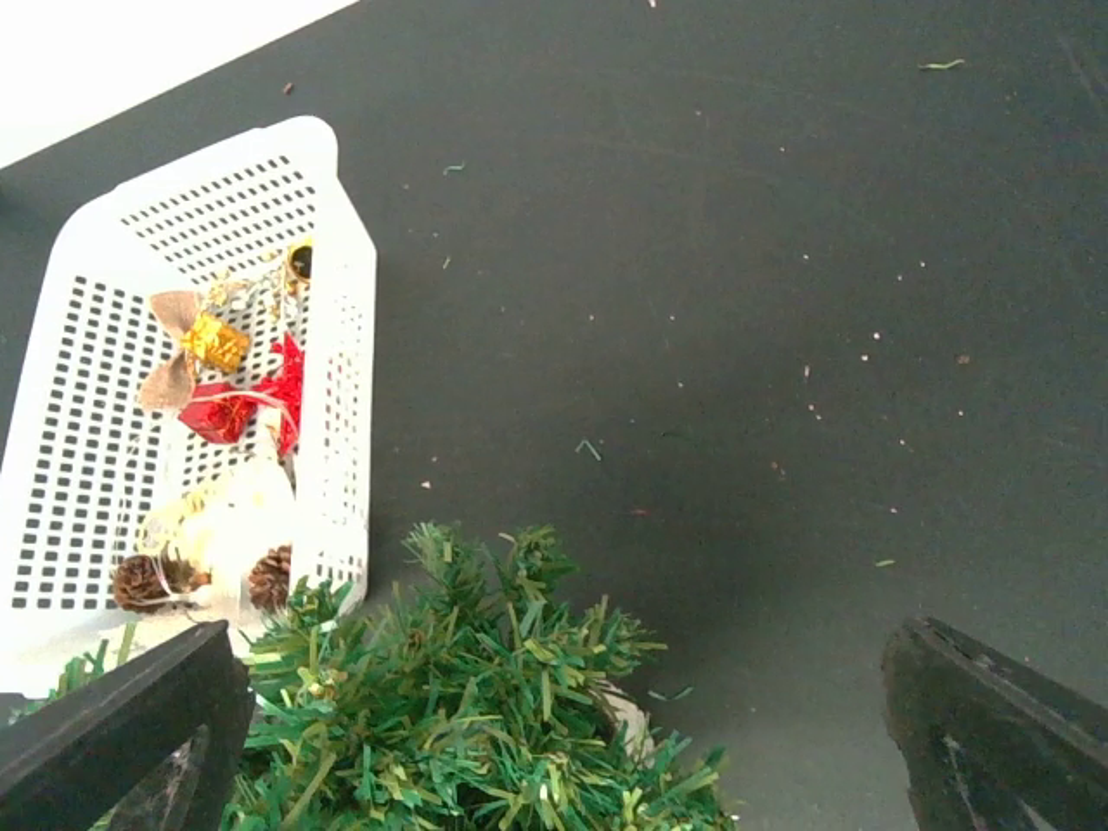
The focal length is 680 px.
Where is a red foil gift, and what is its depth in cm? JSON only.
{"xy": [217, 414], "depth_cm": 48.9}
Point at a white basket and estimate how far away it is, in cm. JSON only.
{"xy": [90, 463], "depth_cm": 49.3}
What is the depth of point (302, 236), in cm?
52.0
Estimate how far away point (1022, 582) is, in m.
0.312
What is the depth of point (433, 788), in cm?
16.4
